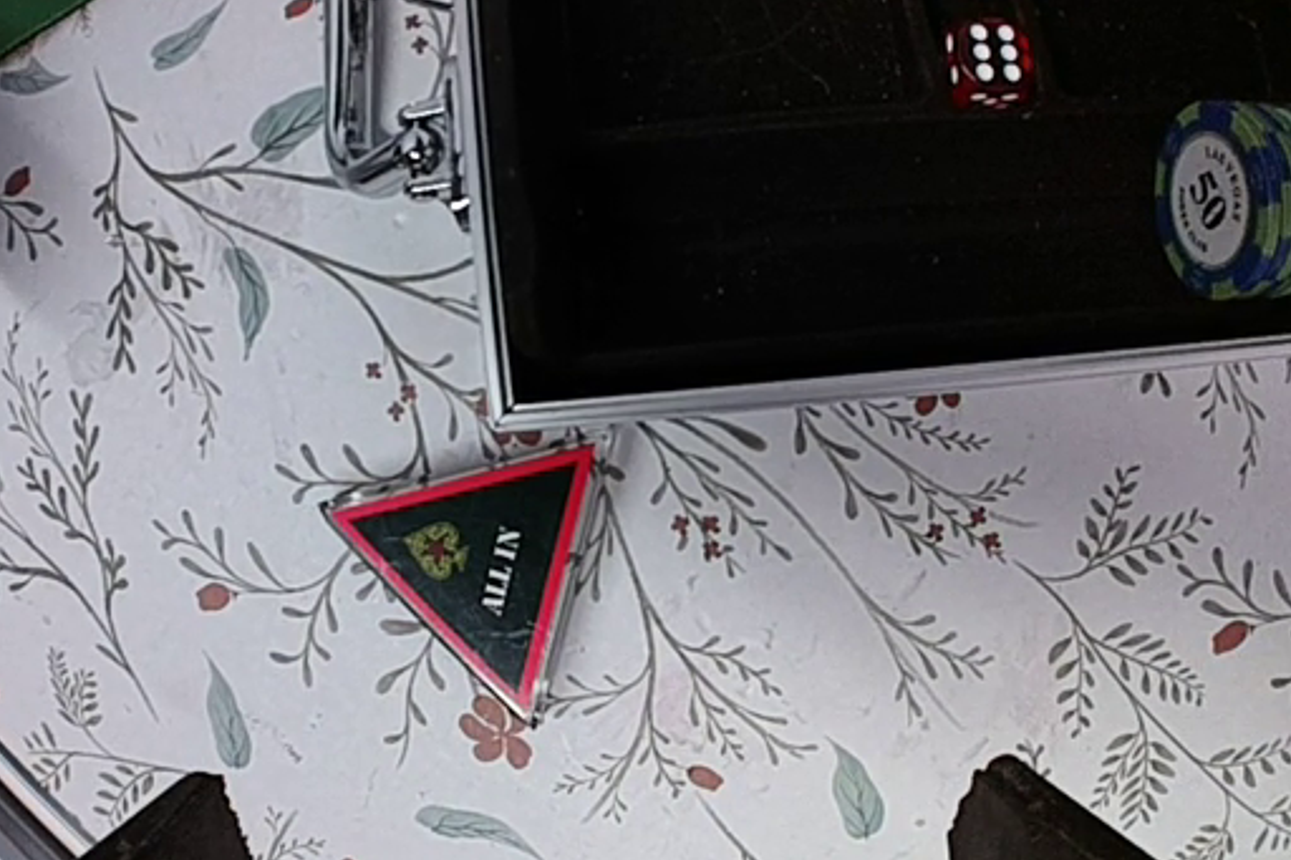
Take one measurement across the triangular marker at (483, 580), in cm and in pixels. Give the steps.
Actual span: about 5.0 cm
Opposite edges: (459, 478), (513, 706)
Span in pixels = sqrt((513 - 459)^2 + (706 - 478)^2) = 234 px
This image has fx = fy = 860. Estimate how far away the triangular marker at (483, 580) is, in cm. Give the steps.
Distance from the camera = focal length * actual span / span in pixels = 860 * 5.0 / 234 = 18.4 cm
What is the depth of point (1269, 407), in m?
0.158
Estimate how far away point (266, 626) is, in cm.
19.5
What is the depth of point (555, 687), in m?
0.184
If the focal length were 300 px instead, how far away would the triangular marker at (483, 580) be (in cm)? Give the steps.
Distance from the camera = focal length * actual span / span in pixels = 300 * 5.0 / 234 = 6.4 cm
